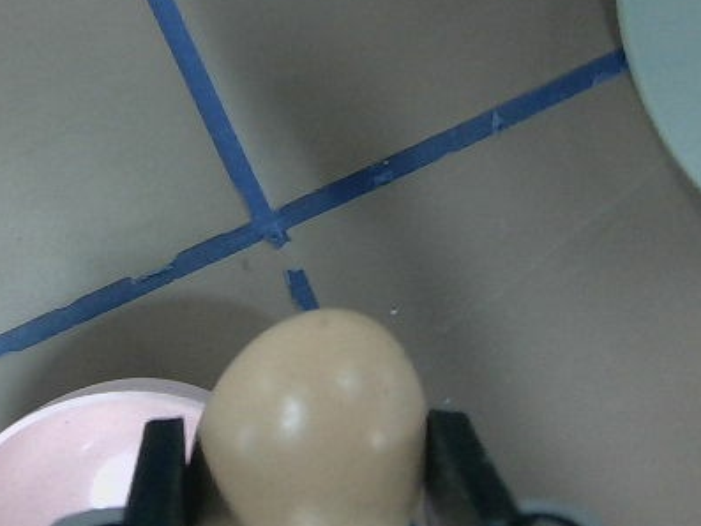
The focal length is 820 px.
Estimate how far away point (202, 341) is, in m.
0.354
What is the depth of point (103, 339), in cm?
35.3
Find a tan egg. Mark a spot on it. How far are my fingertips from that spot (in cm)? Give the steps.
Where the fingertips would meet: at (303, 467), depth ≈ 16.0 cm
Tan egg: at (311, 428), depth ≈ 14.0 cm
Forward = object depth − fingertip depth = 14.0 − 16.0 = -2.0 cm
Right of the fingertips ≈ 0.0 cm
Down from the fingertips ≈ -1.4 cm
Straight-line distance = √(forward² + right² + down²) = √((-2.0)² + 0.0² + (-1.4)²) = 2.4 cm
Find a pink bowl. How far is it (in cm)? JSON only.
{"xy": [64, 461], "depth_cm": 34.4}
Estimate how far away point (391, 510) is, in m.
0.141
